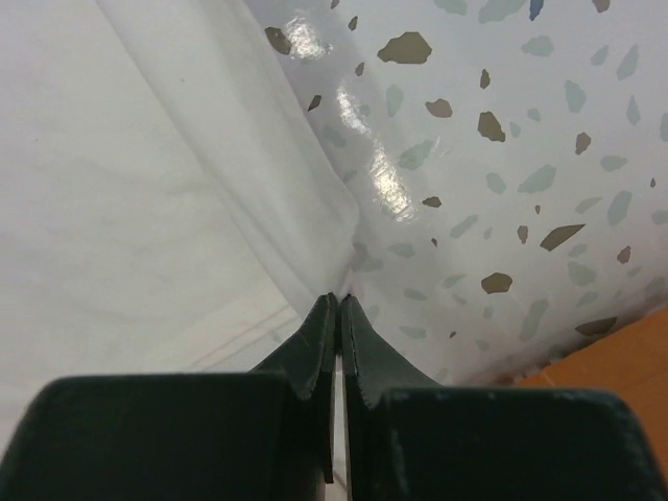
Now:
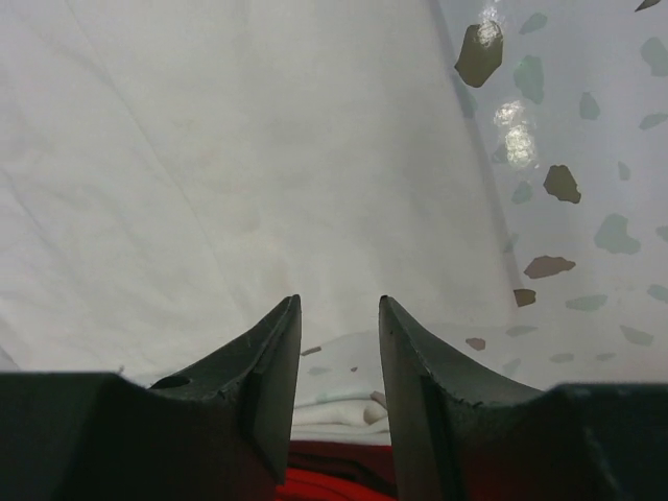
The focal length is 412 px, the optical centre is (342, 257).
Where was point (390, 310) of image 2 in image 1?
on the gripper
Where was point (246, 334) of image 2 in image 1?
on the gripper
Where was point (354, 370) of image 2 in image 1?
hidden
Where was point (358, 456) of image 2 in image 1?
out of view
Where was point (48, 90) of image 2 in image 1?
out of view
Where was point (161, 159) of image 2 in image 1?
out of view
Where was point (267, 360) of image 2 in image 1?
on the gripper
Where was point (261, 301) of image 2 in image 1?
hidden
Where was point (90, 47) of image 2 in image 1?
out of view
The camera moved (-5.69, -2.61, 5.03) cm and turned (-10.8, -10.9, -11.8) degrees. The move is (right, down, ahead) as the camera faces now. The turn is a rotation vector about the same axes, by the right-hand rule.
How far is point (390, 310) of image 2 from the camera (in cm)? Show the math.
In image 1: it moves with the camera, so can't triangulate
Depth by eye ~ 12.4 cm
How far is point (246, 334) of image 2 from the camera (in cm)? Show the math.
In image 1: it moves with the camera, so can't triangulate
Depth by eye ~ 10.5 cm
